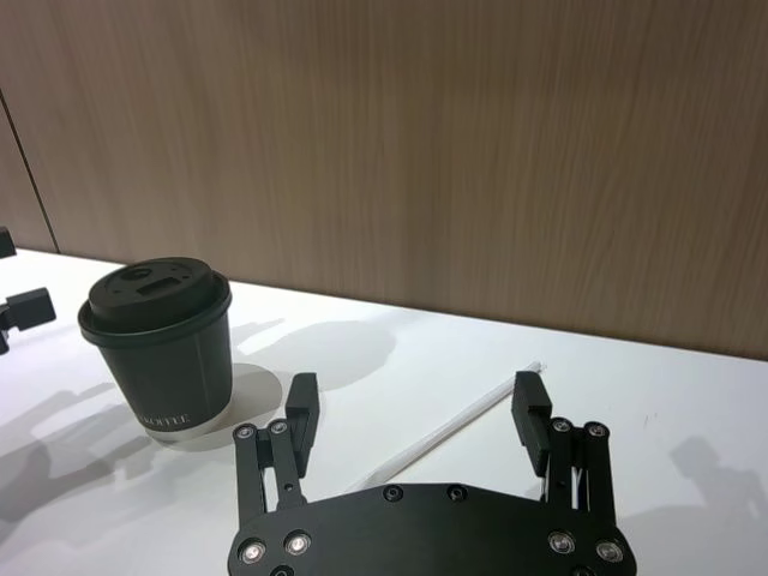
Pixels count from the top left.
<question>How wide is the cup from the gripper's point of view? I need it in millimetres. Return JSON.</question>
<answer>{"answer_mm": 76}</answer>
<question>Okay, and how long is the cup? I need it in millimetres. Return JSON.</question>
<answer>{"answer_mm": 118}</answer>
